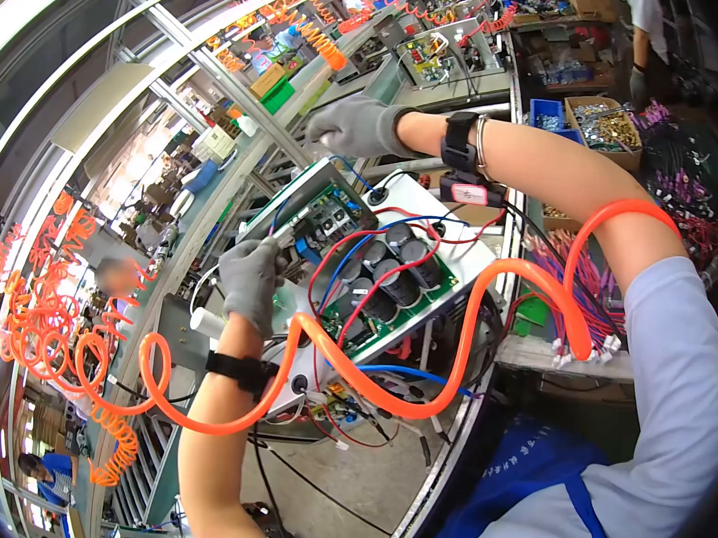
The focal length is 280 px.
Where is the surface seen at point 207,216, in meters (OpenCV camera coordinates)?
(-0.410, -0.140, 0.682)

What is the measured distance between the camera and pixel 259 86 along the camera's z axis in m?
0.744

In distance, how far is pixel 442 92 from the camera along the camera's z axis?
107.0cm

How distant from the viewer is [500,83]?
89.9cm

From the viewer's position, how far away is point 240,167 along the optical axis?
747mm

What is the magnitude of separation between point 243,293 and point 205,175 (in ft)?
2.362

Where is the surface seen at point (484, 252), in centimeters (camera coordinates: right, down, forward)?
(15.9, -2.0, 33.2)

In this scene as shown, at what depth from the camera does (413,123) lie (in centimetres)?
23.8

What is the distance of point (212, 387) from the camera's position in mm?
228

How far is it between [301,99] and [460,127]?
864 mm

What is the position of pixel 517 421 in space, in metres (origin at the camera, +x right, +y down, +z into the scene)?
(0.386, 0.369, 0.532)

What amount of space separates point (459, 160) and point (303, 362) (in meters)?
0.328

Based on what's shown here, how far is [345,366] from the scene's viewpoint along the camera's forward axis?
0.132m

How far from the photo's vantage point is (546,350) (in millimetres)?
414

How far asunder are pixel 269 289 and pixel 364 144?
188mm

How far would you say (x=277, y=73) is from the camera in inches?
30.59
